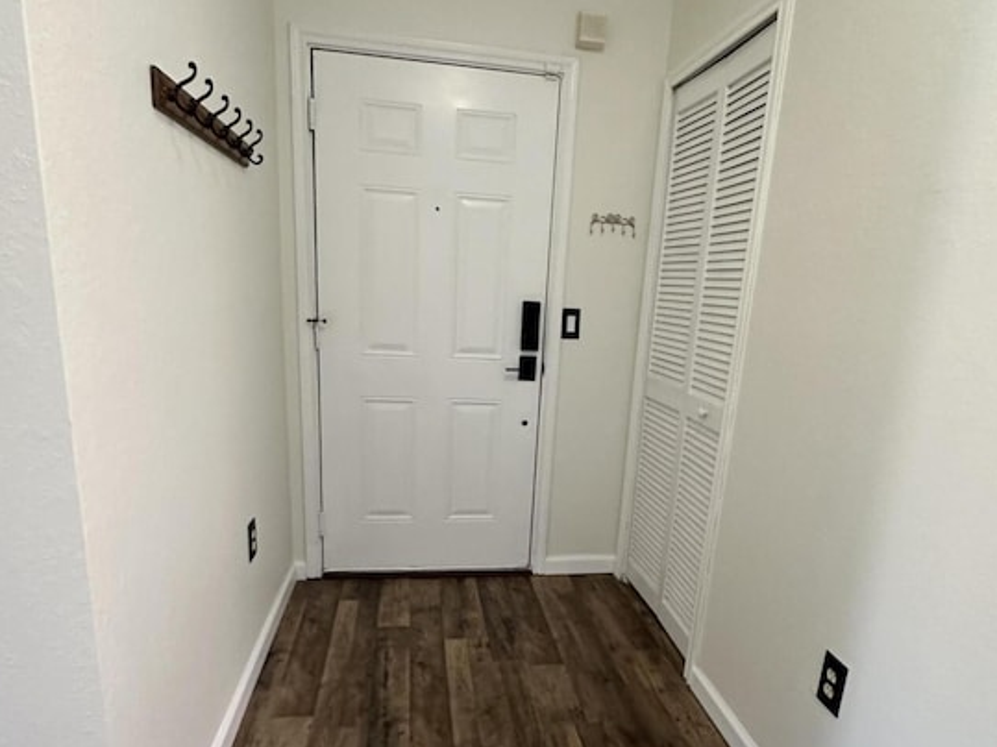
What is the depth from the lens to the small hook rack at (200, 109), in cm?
142.9
